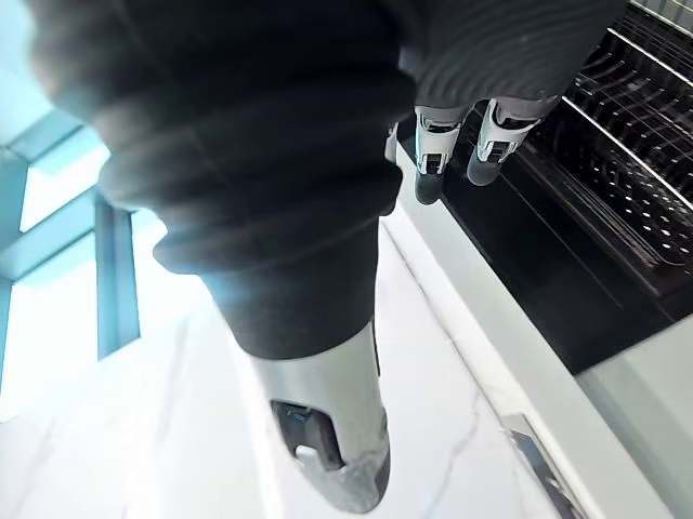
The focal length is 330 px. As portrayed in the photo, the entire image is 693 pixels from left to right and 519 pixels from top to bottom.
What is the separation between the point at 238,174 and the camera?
0.155 feet

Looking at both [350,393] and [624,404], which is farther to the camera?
[624,404]

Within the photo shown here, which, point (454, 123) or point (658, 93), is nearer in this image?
point (454, 123)

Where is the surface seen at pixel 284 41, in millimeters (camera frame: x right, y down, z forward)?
(-7, -32, 45)

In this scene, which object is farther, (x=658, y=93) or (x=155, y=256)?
(x=658, y=93)

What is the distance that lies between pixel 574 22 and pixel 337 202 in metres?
0.059

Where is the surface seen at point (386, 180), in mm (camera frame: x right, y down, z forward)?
(9, -17, 58)

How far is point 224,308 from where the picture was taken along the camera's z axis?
6.2 centimetres

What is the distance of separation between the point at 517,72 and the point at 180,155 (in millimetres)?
72

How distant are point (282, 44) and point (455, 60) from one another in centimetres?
3.8

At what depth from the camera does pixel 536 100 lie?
0.278 feet

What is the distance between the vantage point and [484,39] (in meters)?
0.061

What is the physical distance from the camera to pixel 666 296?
0.320m

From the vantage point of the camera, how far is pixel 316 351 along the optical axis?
0.205 ft

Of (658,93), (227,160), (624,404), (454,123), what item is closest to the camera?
(227,160)

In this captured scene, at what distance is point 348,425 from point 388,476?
0.086ft

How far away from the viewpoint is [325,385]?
65 mm

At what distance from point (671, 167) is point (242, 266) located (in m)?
0.531

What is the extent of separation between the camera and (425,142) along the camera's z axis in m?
0.151

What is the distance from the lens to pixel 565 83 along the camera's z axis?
8.1 cm

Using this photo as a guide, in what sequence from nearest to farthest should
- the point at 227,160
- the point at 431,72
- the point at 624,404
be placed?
the point at 227,160 → the point at 431,72 → the point at 624,404

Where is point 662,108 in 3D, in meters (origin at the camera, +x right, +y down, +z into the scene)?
(0.413, -0.210, 0.406)

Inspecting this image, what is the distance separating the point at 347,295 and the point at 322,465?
39mm
